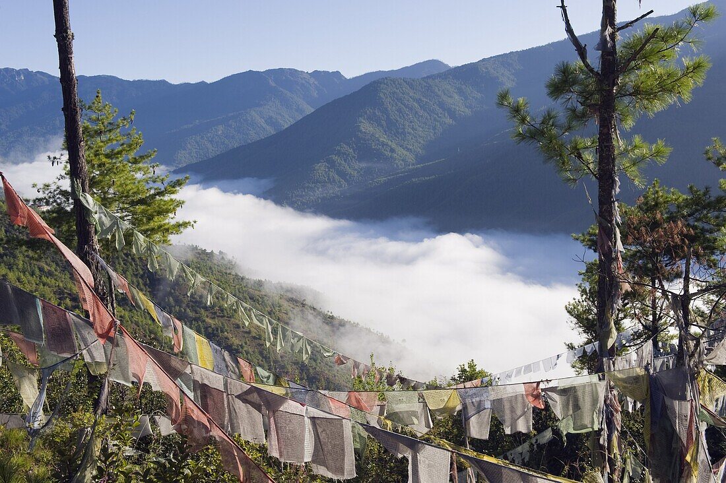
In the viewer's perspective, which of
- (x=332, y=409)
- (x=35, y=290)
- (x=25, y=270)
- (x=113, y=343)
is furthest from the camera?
(x=25, y=270)

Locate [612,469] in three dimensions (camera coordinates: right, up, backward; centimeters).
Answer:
(379, -347, -853)

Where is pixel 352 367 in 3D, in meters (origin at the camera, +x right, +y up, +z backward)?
(-0.26, -2.99, -13.33)

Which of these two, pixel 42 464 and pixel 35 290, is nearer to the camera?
pixel 42 464

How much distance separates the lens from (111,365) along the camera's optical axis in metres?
6.16

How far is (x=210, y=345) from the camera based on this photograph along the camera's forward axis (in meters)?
9.73

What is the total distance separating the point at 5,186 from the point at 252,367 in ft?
17.7

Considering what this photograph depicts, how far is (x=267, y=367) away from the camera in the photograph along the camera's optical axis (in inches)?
2827

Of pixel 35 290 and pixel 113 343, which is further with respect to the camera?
pixel 35 290

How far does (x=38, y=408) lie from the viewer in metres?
6.61

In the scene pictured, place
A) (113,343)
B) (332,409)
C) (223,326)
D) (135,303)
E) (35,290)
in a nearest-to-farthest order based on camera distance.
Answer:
1. (113,343)
2. (332,409)
3. (135,303)
4. (35,290)
5. (223,326)

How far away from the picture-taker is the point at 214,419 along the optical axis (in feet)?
21.0

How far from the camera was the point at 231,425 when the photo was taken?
6.56 m

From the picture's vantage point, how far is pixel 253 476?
5129 mm

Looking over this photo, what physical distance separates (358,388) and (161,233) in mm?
9579

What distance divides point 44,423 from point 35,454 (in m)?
0.46

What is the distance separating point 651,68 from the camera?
8062 millimetres

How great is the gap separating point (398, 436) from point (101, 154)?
16.9 metres

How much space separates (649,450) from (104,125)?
759 inches

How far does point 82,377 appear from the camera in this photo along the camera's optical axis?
18.3 metres

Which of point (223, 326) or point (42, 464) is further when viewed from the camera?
point (223, 326)

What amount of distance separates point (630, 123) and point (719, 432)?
9.45m

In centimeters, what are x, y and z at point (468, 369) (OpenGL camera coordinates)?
(357, -435, -1902)
